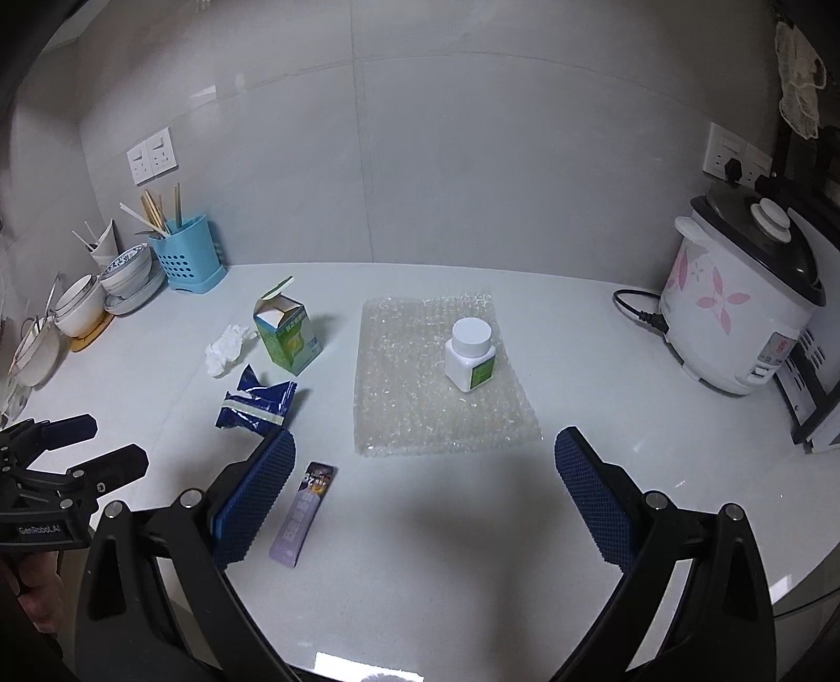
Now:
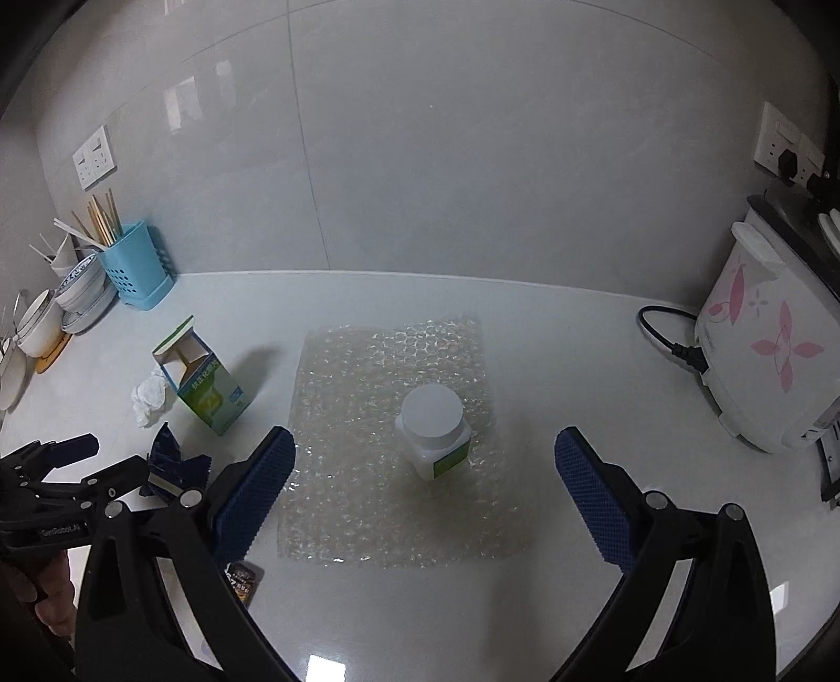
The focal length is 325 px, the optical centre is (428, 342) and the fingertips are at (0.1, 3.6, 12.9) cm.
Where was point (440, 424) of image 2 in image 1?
[477, 335]
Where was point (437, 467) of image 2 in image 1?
[474, 374]
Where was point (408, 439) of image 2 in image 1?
[454, 353]
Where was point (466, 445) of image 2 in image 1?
[493, 362]
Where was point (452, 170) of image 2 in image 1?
[471, 183]
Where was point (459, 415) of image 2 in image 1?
[489, 333]
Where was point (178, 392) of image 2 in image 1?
[274, 333]
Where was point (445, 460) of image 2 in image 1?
[480, 369]
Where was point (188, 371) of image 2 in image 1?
[285, 316]
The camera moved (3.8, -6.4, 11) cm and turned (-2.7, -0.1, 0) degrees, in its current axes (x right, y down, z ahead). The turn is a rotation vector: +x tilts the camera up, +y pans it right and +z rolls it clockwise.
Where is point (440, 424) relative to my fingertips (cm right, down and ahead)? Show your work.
Same point in image 1: (477, 335)
Lens distortion: small
Corrected for the turn = (477, 335) rotated by (2.7, 0.1, 0) degrees = (478, 320)
Parallax in y = 320 - 424 = -104 px
Pixels from centre = 320 - 342 = -22 px
Depth = (focal length · move down - pixels from centre · move ahead) / parallax = (325 · (-6.4) - (-22) · 11) / (-104) = (-2080 - (-242)) / (-104) = -1838 / (-104) = 17.7 cm
Right of the camera = (x - centre x) · depth / focal length = (440 - 428) · 17.7 / 325 = 0.7 cm
Down from the camera = (y - centre y) · depth / focal length = (424 - 342) · 17.7 / 325 = 4.5 cm
From the fingertips = (right, down, depth) - fingertips = (0.7, 4.5, 17.7) - (0.1, 3.6, 12.9) = (0.6, 0.9, 4.8) cm
Would the fingertips close on that exact spot? no
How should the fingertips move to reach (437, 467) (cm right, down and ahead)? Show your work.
Same point in image 1: (474, 374)
Lens distortion: small
Corrected for the turn = (474, 374) rotated by (2.7, 0.1, 0) degrees = (474, 359)
Parallax in y = 359 - 467 = -108 px
Pixels from centre = 359 - 342 = 17 px
Depth = (focal length · move down - pixels from centre · move ahead) / parallax = (325 · (-6.4) - 17 · 11) / (-108) = (-2080 - 187) / (-108) = -2267 / (-108) = 21.0 cm
Right of the camera ≈ 0.6 cm
Down from the camera ≈ 8.6 cm
From the fingertips = (right, down, depth) - fingertips = (0.6, 8.6, 21.0) - (0.1, 3.6, 12.9) = (0.5, 5.0, 8.1) cm
Would the fingertips close on that exact spot? no
